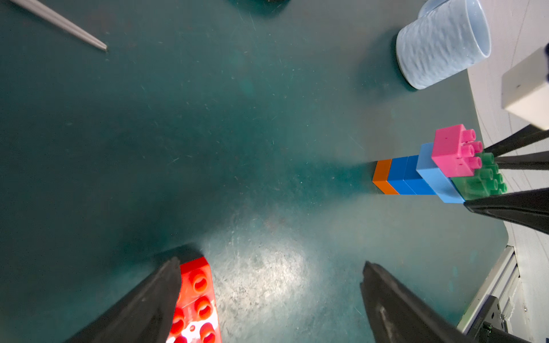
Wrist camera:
Measured sideways from the fingers, the position of the pink brick is 0.15 m right.
To line up with the pale blue mug, the gripper must shift right.
The estimated depth of the pink brick from the camera is 0.16 m.
Looking down the gripper's axis, the fingertips are behind the pale blue mug by 0.23 m.
